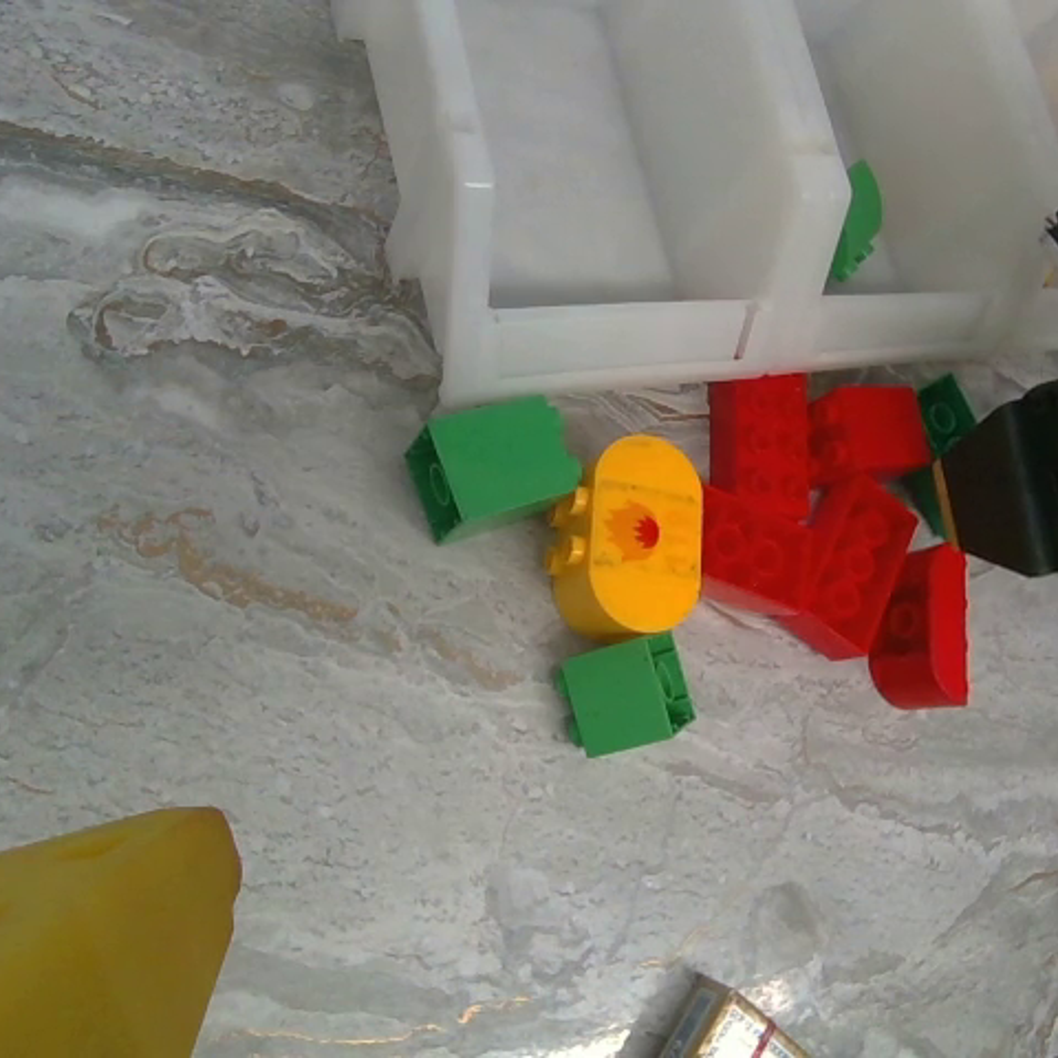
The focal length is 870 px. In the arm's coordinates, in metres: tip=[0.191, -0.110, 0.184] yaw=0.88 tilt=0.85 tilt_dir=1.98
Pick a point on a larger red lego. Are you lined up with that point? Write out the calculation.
Larger red lego: at (862, 527)
Going straight down, the gripper lands at: (375, 811)
Error right in the image ~ 0.164 m
Error up in the image ~ 0.100 m
Image right, in the arm's axes = (cos(yaw), sin(yaw)) = (cos(0.88), sin(0.88)) = (0.637, 0.771)
Image up, in the arm's axes = (-sin(yaw), cos(yaw)) = (-0.771, 0.637)
Move = error right * image right + error up * image up = 0.164 * (0.637, 0.771) + 0.100 * (-0.771, 0.637) = (0.027, 0.190) m
Goal = tip + move = (0.191, -0.110) + (0.027, 0.190) = (0.218, 0.080) m
Distance to move = sqrt(0.027**2 + 0.190**2) = 0.192 m
Lined up (within 0.02 m)? 0.192 >= 0.02, so no
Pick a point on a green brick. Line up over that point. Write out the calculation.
Green brick: at (494, 463)
Going straight down, the gripper lands at: (375, 811)
Error right in the image ~ 0.020 m
Error up in the image ~ 0.097 m
Image right, in the arm's axes = (cos(yaw), sin(yaw)) = (cos(0.88), sin(0.88)) = (0.637, 0.771)
Image up, in the arm's axes = (-sin(yaw), cos(yaw)) = (-0.771, 0.637)
Move = error right * image right + error up * image up = 0.020 * (0.637, 0.771) + 0.097 * (-0.771, 0.637) = (-0.062, 0.077) m
Goal = tip + move = (0.191, -0.110) + (-0.062, 0.077) = (0.129, -0.033) m
Distance to move = sqrt((-0.062)**2 + 0.077**2) = 0.099 m
Lined up before moving (within 0.02 m)? 0.099 >= 0.02, so no
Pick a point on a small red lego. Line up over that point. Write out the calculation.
Small red lego: at (920, 651)
Going straight down, the gripper lands at: (375, 811)
Error right in the image ~ 0.184 m
Error up in the image ~ 0.055 m
Image right, in the arm's axes = (cos(yaw), sin(yaw)) = (cos(0.88), sin(0.88)) = (0.637, 0.771)
Image up, in the arm's axes = (-sin(yaw), cos(yaw)) = (-0.771, 0.637)
Move = error right * image right + error up * image up = 0.184 * (0.637, 0.771) + 0.055 * (-0.771, 0.637) = (0.075, 0.177) m
Goal = tip + move = (0.191, -0.110) + (0.075, 0.177) = (0.266, 0.067) m
Distance to move = sqrt(0.075**2 + 0.177**2) = 0.192 m
Lined up before moving (within 0.02 m)? 0.192 >= 0.02, so no
